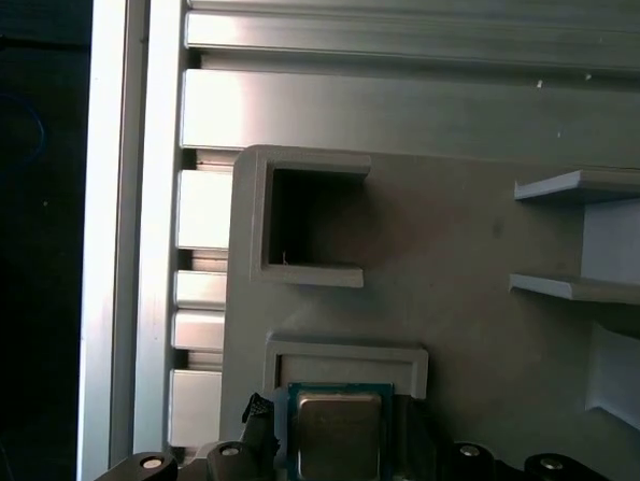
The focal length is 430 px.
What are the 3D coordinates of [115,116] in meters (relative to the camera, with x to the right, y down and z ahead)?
(-0.081, -0.049, 0.167)

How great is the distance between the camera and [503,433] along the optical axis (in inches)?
6.45

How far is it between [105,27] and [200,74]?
0.138 ft

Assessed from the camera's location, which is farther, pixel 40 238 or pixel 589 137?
pixel 40 238

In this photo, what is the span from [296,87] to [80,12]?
3.715ft

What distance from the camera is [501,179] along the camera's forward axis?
0.536 feet

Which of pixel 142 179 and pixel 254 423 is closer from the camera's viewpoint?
pixel 254 423

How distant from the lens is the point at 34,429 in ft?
3.351

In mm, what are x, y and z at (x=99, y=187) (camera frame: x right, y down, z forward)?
(-87, -21, 167)

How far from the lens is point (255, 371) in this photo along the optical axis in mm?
163

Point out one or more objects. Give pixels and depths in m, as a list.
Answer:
- cpu [338, 436]: 0.149 m

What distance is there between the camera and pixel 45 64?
40.22 inches

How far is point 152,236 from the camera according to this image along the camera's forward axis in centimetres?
16.9

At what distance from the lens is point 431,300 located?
0.163 meters

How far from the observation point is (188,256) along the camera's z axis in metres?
0.172

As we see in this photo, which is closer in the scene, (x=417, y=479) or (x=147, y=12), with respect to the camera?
(x=417, y=479)

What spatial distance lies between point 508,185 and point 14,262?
1187 millimetres

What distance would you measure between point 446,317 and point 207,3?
0.156 meters
